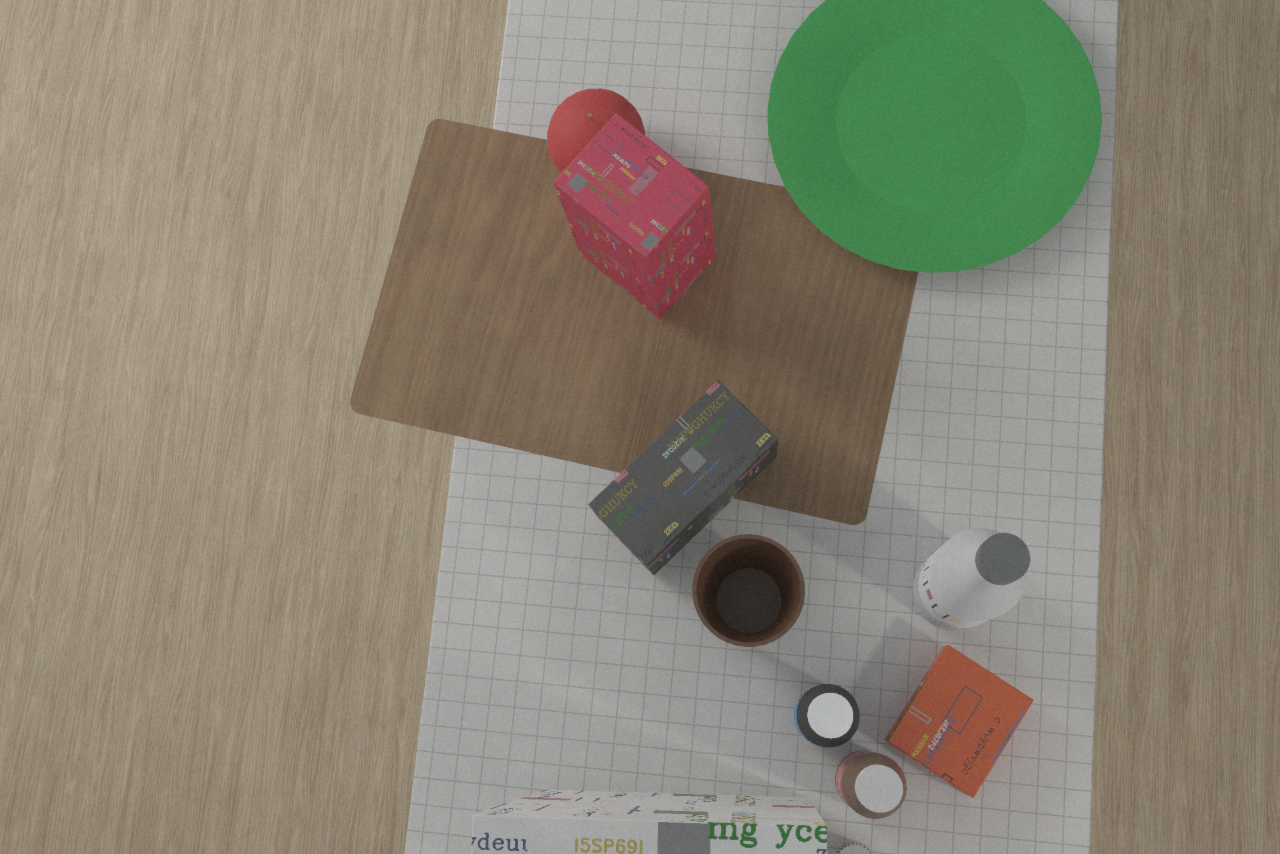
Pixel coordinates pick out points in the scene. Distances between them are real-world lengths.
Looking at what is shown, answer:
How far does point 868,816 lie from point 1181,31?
4.035 ft

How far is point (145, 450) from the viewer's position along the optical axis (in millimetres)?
1789

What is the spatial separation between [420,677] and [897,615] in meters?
0.782

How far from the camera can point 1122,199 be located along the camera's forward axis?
1.756m

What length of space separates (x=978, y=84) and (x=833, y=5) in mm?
134

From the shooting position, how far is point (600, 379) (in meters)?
1.142

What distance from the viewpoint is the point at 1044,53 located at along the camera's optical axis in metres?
1.155

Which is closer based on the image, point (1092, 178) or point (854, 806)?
point (854, 806)

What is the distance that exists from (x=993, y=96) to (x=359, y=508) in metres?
0.936

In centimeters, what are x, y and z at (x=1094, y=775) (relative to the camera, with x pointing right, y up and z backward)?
(51.2, -39.2, -162.6)

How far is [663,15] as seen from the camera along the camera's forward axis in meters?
1.200

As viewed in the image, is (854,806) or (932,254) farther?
(932,254)

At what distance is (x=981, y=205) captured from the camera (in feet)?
3.741

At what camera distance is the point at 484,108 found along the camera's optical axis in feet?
6.051

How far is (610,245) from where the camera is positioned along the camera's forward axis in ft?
3.432

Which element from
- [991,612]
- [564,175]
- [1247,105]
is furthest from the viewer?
[1247,105]

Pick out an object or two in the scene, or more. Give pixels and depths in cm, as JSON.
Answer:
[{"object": "bottle", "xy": [827, 715], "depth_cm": 97.0}]

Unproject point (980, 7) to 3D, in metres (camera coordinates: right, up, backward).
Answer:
(0.275, 0.339, -1.167)
